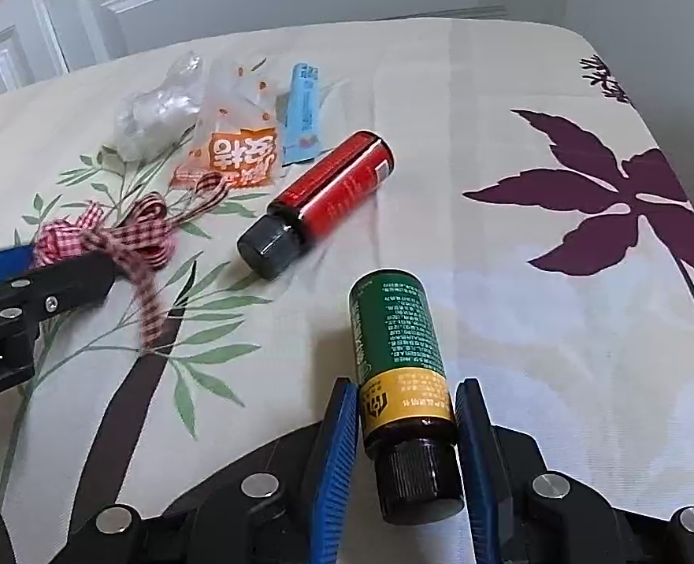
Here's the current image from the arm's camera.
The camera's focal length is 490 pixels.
Looking at the spot at pixel x=559, y=168 and the spot at pixel x=161, y=54, the one further back is the spot at pixel x=161, y=54.
In this image, the depth of the spot at pixel x=517, y=121 is roughly 230 mm.
Judging by eye, the spot at pixel x=328, y=121 is 251 mm from the camera.
The distance from the spot at pixel x=559, y=168 to the spot at pixel x=689, y=306 is 89 mm.
From the viewpoint of this photo, the spot at pixel x=306, y=193 is 177 mm away.
